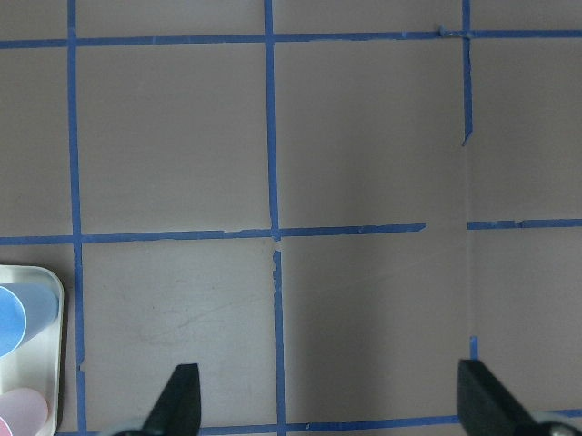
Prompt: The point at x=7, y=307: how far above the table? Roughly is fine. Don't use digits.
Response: Seventeen millimetres.

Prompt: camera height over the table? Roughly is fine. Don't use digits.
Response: Five hundred nineteen millimetres.

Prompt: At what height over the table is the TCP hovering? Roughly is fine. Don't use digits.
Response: Three hundred fifty-nine millimetres.

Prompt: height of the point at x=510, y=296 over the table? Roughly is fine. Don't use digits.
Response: Zero millimetres.

